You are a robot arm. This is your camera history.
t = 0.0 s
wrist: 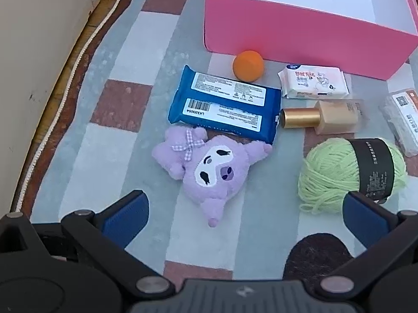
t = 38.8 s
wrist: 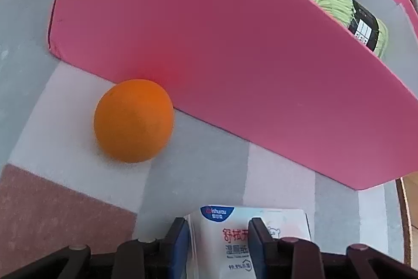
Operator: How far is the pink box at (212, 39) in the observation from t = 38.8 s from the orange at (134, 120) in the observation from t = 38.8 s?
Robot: About 2.0 in.
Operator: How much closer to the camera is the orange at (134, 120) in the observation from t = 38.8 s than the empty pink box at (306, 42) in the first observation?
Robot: 9.5 in.
